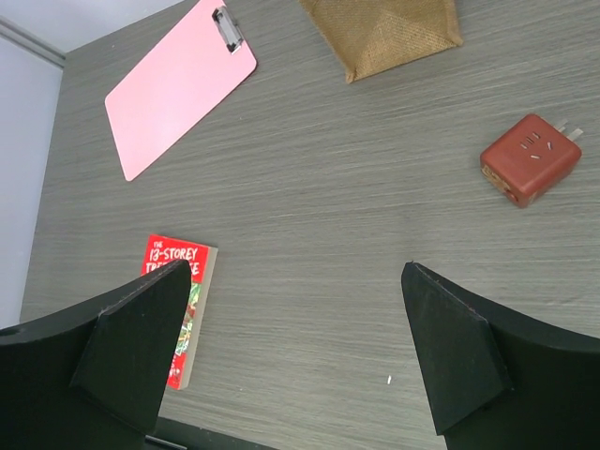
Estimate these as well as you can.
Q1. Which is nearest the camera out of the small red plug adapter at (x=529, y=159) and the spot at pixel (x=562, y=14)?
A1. small red plug adapter at (x=529, y=159)

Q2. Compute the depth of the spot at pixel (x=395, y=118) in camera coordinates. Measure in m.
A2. 0.434

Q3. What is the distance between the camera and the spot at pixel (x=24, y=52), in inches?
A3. 30.6

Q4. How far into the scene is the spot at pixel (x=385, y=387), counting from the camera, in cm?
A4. 38.6

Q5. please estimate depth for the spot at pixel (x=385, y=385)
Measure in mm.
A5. 386

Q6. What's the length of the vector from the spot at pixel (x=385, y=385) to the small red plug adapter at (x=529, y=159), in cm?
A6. 26.0

